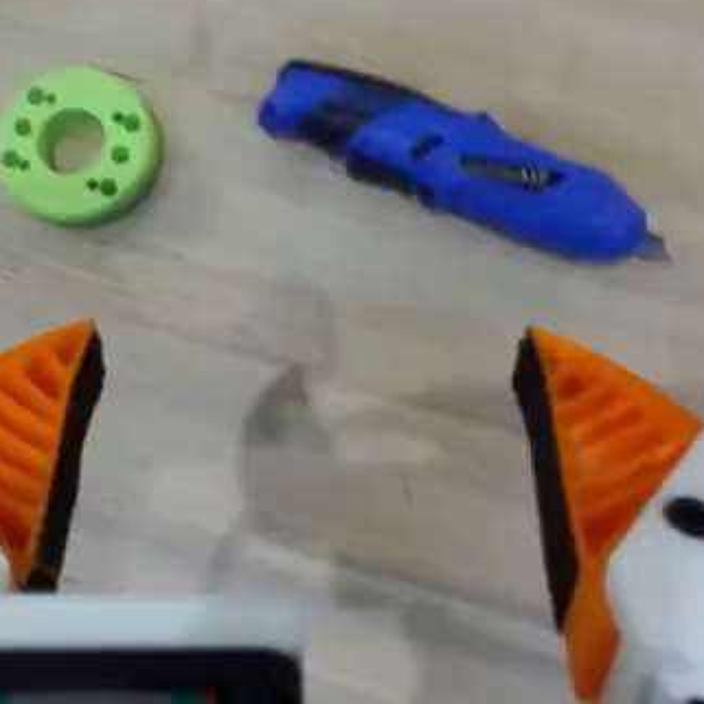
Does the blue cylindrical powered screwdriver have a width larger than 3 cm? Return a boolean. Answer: true
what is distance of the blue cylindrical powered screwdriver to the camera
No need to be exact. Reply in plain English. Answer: The depth at the blue cylindrical powered screwdriver is 40 cm.
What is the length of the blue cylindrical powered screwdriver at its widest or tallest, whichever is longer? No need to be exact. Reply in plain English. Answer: The longest visible dimension of the blue cylindrical powered screwdriver is 22 cm.
